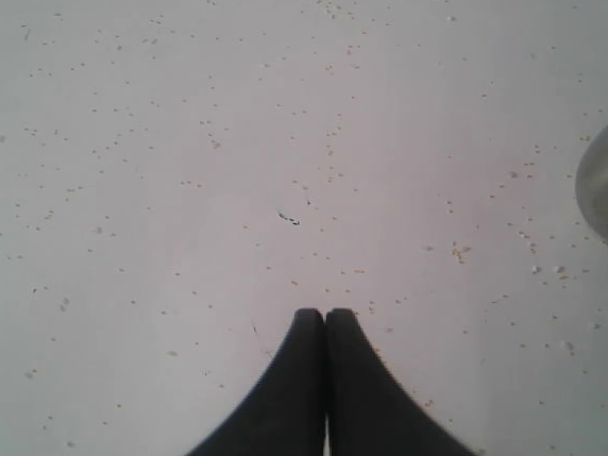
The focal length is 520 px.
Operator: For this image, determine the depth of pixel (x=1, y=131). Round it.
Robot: Roughly 0.39 m.
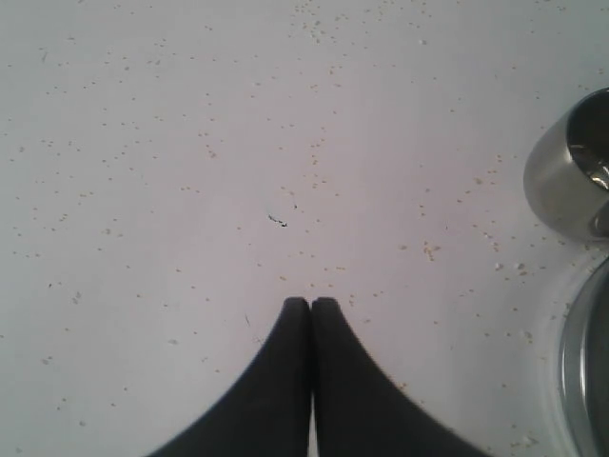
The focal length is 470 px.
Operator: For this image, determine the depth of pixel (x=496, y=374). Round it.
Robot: Roughly 0.29 m.
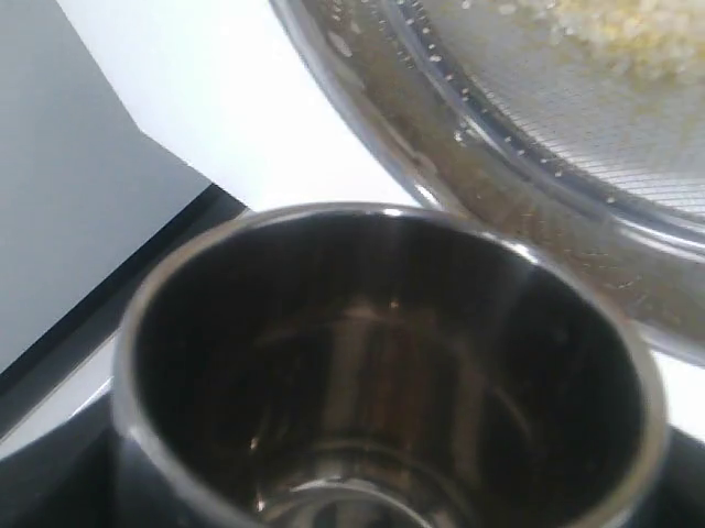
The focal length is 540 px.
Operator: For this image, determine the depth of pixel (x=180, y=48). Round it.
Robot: Roughly 0.39 m.
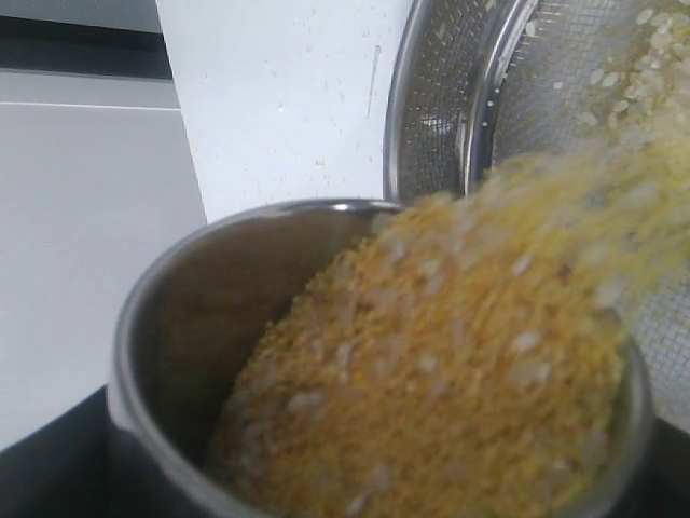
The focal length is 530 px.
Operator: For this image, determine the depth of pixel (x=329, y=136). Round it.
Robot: Roughly 0.32 m.
